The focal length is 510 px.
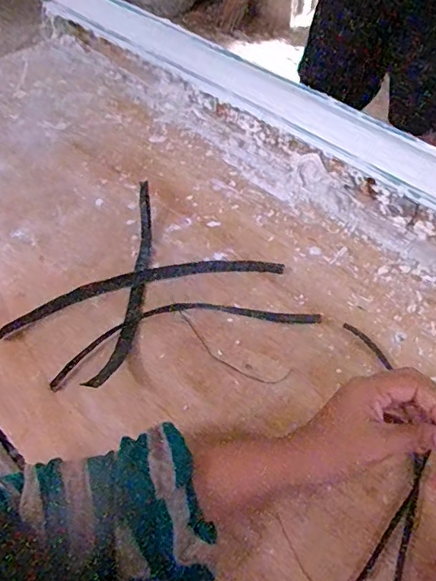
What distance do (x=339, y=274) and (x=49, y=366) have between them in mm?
321

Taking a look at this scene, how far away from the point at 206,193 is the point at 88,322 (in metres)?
0.241

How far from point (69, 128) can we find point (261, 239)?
0.346m

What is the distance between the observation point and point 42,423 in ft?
1.465

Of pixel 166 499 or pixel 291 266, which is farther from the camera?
pixel 291 266

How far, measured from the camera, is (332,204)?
2.107 feet

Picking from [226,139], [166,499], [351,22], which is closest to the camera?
[166,499]

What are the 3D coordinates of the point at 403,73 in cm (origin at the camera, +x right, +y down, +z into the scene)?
(41.0, -48.0, 114.2)

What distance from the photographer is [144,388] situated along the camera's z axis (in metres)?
0.470

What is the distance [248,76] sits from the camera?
753 millimetres

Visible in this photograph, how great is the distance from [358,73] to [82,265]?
89.5 centimetres

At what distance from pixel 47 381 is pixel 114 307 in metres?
0.099

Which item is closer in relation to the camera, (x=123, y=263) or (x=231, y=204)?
(x=123, y=263)

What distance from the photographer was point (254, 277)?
1.844ft

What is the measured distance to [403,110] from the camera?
120.8 cm

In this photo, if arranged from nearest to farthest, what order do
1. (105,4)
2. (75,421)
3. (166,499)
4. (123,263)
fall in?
1. (166,499)
2. (75,421)
3. (123,263)
4. (105,4)

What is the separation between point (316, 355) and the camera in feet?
1.647

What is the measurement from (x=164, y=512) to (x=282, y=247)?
338mm

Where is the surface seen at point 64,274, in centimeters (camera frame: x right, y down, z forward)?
(-17.0, -1.8, 56.3)

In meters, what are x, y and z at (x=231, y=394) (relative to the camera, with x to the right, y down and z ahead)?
(0.013, 0.097, 0.474)

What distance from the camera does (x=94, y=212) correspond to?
62.6 centimetres

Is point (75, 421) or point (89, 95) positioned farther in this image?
point (89, 95)

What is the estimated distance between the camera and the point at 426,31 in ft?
3.481
